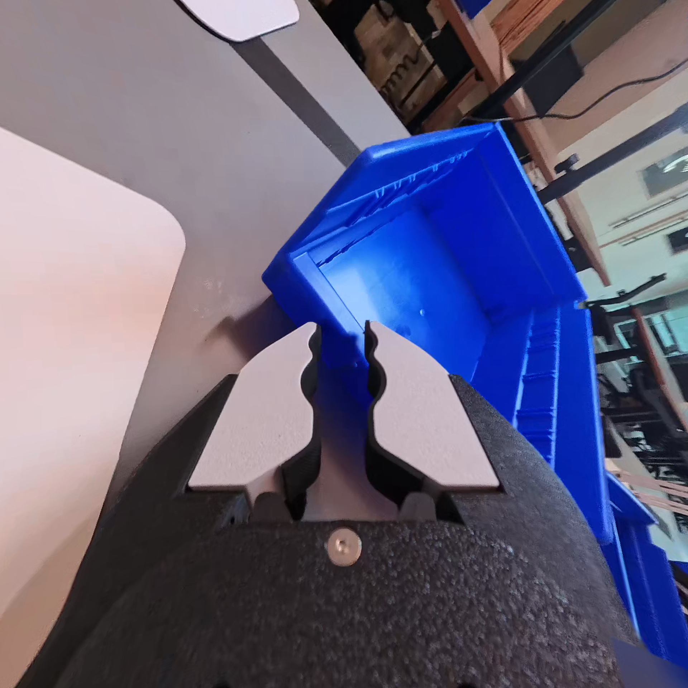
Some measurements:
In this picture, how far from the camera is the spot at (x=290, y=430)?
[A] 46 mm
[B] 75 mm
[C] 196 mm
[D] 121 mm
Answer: [B]
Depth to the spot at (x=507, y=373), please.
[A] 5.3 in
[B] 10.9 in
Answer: [B]
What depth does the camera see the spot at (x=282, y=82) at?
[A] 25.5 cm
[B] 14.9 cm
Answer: [A]
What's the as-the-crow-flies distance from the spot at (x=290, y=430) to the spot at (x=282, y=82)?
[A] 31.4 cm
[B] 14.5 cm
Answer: [A]
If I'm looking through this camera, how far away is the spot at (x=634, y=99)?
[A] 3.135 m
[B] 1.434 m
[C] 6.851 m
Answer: [A]
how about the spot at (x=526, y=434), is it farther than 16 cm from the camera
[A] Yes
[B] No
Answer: [A]
